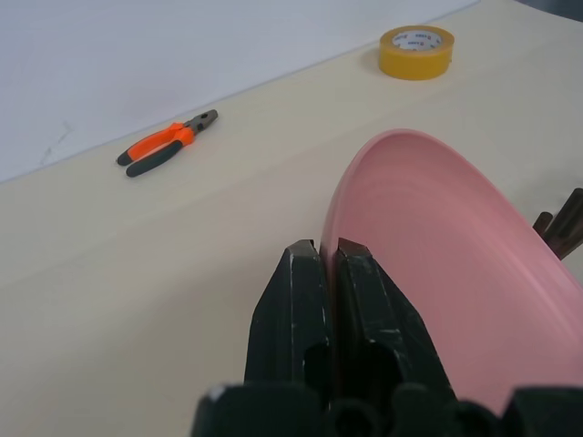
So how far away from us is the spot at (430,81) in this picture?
Approximately 517 millimetres

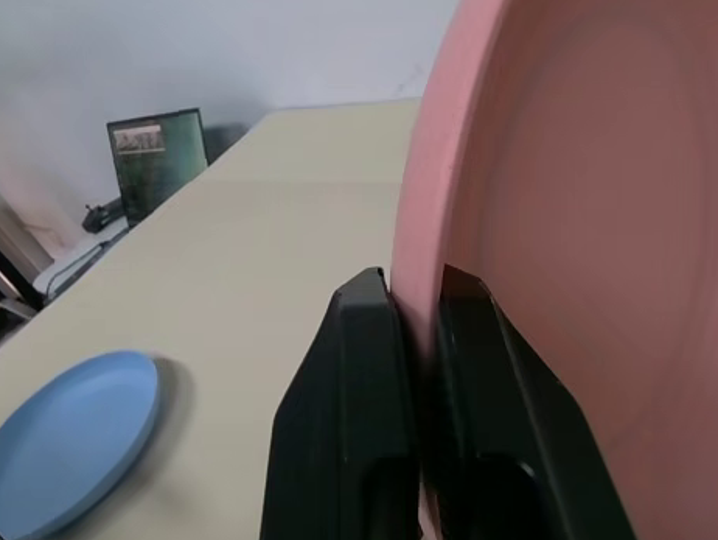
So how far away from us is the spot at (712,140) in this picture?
Approximately 176 millimetres

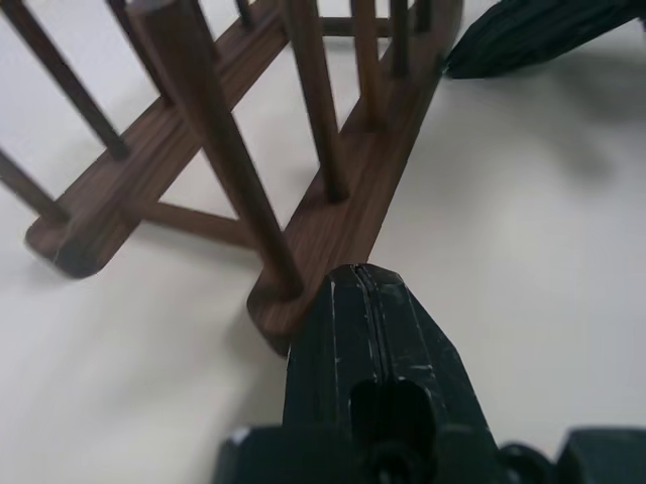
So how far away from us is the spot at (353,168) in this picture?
Approximately 141 millimetres

